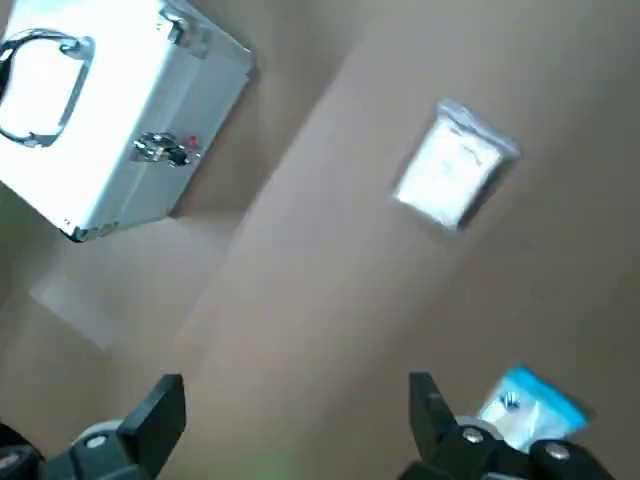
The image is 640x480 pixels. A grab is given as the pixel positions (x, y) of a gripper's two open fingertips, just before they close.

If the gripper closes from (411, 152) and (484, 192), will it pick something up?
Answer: Yes

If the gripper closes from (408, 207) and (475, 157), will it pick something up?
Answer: No

